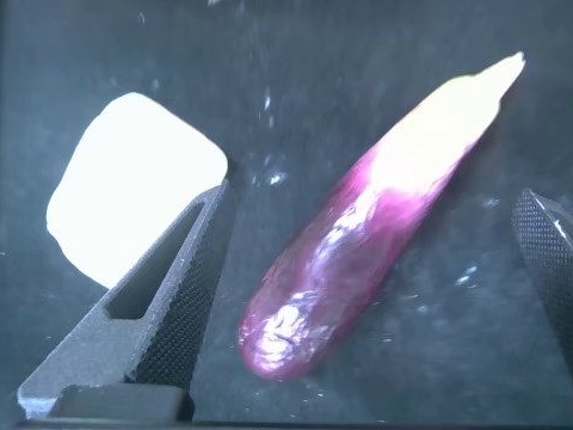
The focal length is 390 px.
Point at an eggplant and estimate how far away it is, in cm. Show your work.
Pixel: (321, 281)
Endpoints: (253, 372), (482, 72)
Apparent size = sqrt((482 - 253)**2 + (372 - 72)**2) = 377 px
Physical size ~ 15.8 cm
Depth = focal length * physical size / apparent size = 390 * 15.8 / 377 = 16.3 cm
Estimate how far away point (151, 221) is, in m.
0.175
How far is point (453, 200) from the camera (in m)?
0.178
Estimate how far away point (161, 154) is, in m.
0.171
